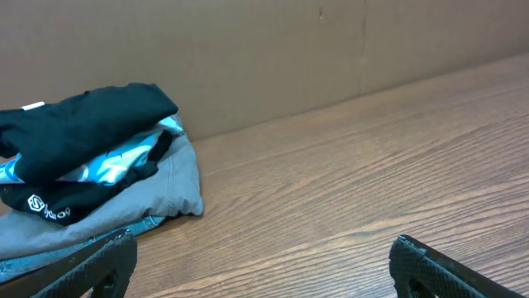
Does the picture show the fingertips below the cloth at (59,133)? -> Yes.
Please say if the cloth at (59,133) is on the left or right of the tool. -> I'd say left.
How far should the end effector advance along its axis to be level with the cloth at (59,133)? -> 0.232 meters.
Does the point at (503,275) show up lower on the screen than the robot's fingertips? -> Yes.
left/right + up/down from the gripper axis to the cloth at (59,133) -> It's 0.253 meters left and 0.054 meters down in the gripper's frame.
